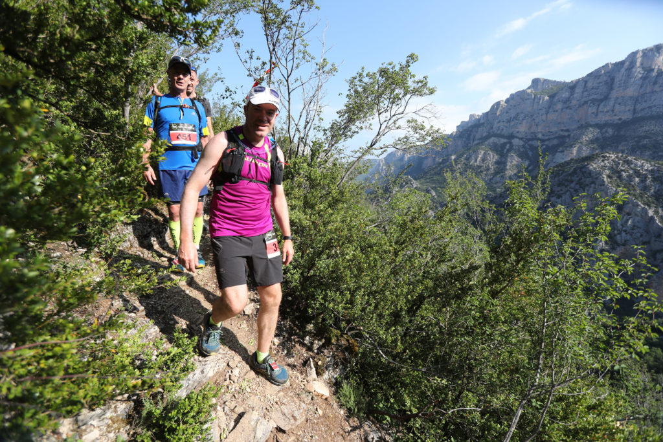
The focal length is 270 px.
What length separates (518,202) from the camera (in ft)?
16.8

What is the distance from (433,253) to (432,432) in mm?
3323

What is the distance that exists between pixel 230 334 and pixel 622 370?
5600 mm

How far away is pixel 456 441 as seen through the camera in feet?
14.7

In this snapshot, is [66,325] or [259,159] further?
[259,159]

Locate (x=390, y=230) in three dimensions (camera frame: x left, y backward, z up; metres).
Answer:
(-1.35, -6.14, -0.21)

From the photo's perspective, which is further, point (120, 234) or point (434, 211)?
point (434, 211)

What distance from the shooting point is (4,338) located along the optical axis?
1022mm

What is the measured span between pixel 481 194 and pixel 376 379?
15360mm

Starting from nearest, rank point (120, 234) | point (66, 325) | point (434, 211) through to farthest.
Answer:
point (66, 325)
point (120, 234)
point (434, 211)

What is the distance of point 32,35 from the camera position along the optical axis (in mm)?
1445

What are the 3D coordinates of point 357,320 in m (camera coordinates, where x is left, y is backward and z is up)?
(-0.46, -4.69, -1.75)

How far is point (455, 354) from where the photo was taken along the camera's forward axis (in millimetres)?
4996

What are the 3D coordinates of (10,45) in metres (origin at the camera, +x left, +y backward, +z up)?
(1.69, -1.40, 0.92)

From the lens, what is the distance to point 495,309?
5012mm

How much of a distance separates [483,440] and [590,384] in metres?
2.06

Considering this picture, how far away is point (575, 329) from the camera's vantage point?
3885mm

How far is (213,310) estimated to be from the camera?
278 cm

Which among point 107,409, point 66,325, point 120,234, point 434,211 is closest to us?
point 66,325

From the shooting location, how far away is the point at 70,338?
4.09ft

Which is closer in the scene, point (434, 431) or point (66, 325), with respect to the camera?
point (66, 325)

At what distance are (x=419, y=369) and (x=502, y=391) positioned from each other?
1352 mm

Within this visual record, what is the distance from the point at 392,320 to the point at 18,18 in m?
5.68
